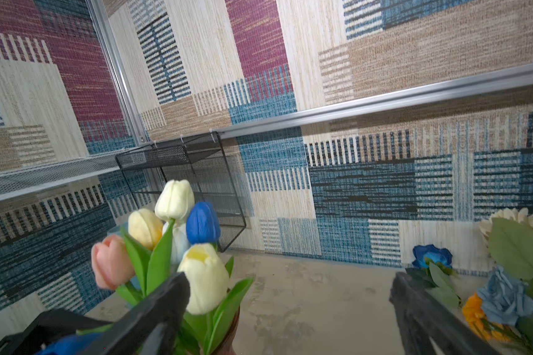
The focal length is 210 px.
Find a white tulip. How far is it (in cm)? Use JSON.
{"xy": [202, 266], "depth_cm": 13.5}
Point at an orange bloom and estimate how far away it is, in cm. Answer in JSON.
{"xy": [474, 314], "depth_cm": 34.4}
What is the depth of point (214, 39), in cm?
56.3
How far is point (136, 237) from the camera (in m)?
0.217
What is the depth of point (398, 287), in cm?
9.0
